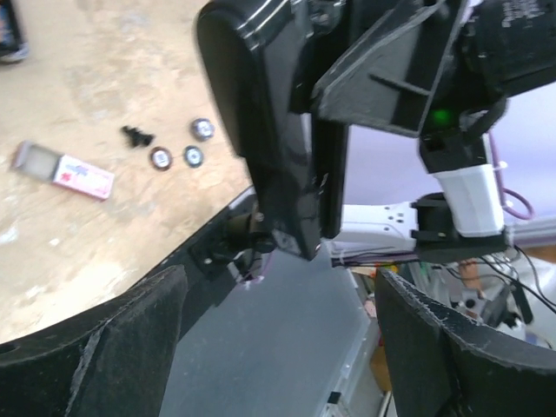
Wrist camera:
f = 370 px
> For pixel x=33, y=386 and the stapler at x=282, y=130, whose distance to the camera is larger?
stapler at x=282, y=130
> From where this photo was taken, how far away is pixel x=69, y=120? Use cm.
51.3
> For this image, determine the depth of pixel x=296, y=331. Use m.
0.801
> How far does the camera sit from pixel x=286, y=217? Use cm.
18.3
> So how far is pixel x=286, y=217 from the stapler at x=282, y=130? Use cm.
5.5
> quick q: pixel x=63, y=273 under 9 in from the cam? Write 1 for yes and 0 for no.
0
